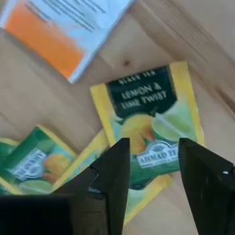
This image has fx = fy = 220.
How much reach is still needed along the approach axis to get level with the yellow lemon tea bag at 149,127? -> 4.1 cm
